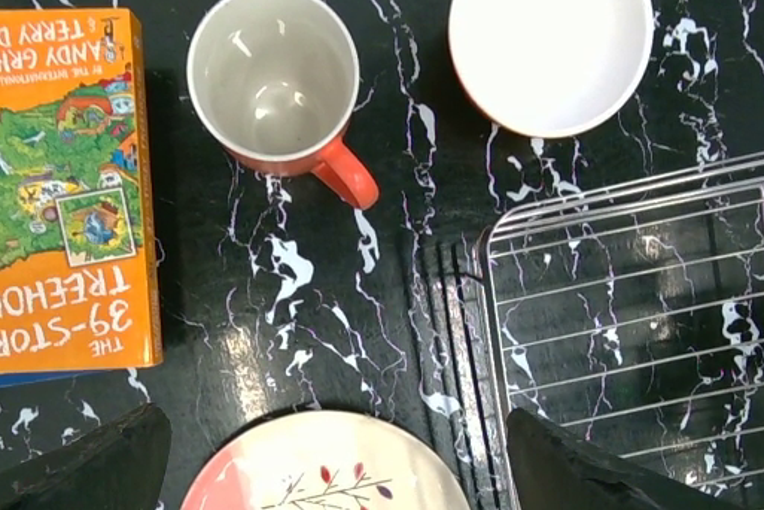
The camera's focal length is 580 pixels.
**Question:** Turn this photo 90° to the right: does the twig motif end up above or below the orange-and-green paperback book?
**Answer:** Below.

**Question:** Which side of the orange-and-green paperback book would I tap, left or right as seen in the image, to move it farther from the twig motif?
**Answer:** Right.

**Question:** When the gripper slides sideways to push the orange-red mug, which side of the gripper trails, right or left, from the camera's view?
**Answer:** Right.

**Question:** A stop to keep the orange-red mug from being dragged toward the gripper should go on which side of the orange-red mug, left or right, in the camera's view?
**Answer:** Right.

